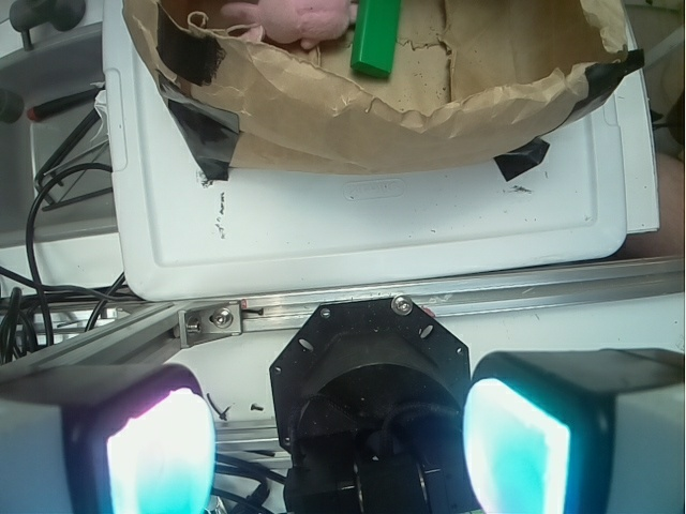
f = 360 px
Any aluminium rail in view?
Yes.
Compute the norm of the vector from the surface at [192, 112] to the surface at [389, 282]. (Unit: centimetres) Spell it out.
Seventeen centimetres.
